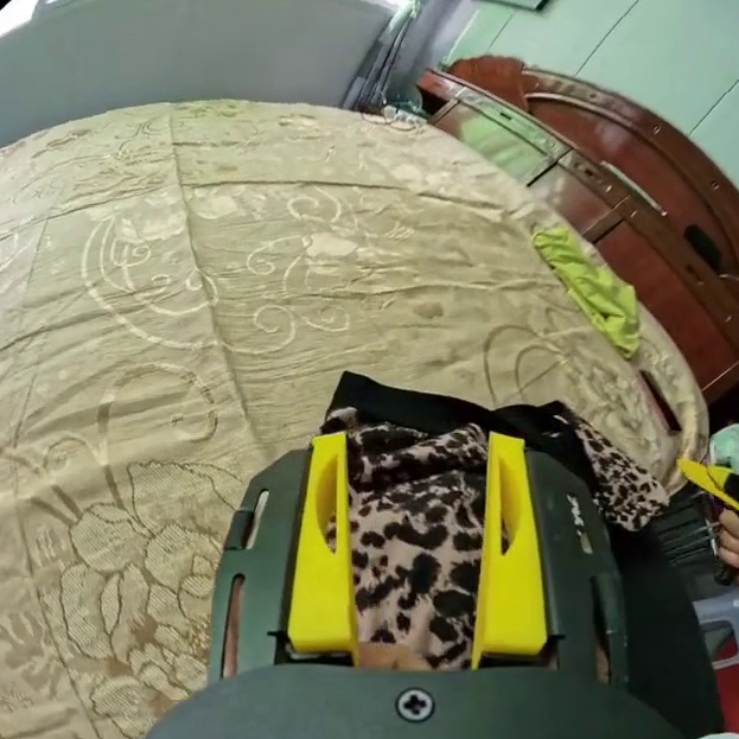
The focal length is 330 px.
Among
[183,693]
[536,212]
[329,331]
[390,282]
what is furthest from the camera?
[536,212]

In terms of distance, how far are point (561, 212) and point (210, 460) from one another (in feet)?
4.839

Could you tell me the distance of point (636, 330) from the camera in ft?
2.834

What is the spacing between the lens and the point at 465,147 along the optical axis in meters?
1.489

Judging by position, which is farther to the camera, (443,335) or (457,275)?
(457,275)

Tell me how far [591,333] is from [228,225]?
92.3 cm

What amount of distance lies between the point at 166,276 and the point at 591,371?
86.1 cm

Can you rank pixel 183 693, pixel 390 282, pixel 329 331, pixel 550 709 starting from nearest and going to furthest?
pixel 550 709 < pixel 183 693 < pixel 329 331 < pixel 390 282

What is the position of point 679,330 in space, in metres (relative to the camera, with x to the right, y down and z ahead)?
(1.072, -0.207, 0.867)

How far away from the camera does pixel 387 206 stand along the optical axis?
2.609 ft

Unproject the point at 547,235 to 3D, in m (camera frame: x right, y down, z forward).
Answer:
(0.595, -0.497, 1.036)

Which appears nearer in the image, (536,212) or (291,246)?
(291,246)

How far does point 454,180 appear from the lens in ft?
3.975

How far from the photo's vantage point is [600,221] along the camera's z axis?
1.071 metres

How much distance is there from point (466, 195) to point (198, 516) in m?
1.254

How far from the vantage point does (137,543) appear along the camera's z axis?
0.796 ft

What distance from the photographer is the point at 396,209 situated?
0.806 metres

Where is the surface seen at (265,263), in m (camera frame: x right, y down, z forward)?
(-0.170, -0.175, 0.531)

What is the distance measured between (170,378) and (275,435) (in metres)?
0.147

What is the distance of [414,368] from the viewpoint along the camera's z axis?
49.4 centimetres

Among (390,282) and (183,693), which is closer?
(183,693)

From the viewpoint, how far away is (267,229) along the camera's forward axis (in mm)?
594

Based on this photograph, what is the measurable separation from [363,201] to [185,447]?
68.6 cm
